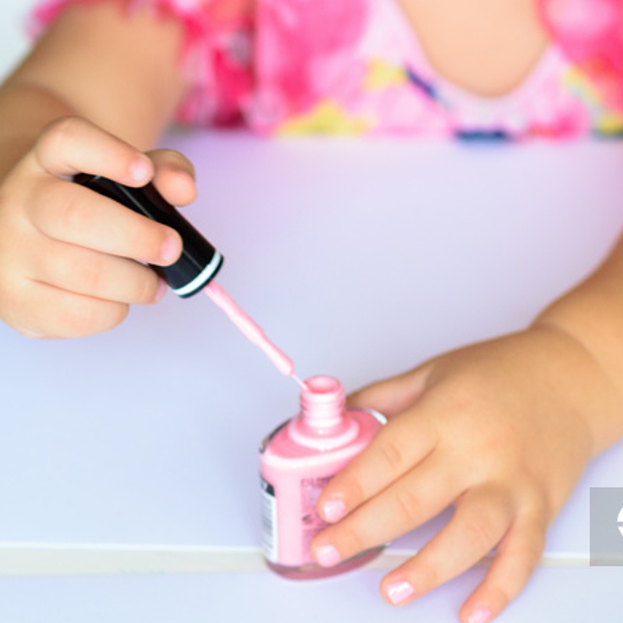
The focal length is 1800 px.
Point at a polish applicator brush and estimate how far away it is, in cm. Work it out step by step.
Position in the image: (188, 262)
Edges: (86, 173), (305, 386)
Apparent size = sqrt((305 - 86)^2 + (386 - 173)^2) = 305 px
True size ≈ 7.2 cm
Depth = focal length * true size / apparent size = 1800 * 7.2 / 305 = 42.5 cm
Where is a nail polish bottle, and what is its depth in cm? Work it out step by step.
Position in the image: (309, 475)
Edges: (285, 576), (331, 377)
Apparent size = sqrt((331 - 285)^2 + (576 - 377)^2) = 204 px
True size ≈ 4.9 cm
Depth = focal length * true size / apparent size = 1800 * 4.9 / 204 = 43.2 cm
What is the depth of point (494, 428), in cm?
44.8
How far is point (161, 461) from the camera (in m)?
0.472
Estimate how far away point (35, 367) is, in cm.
51.1
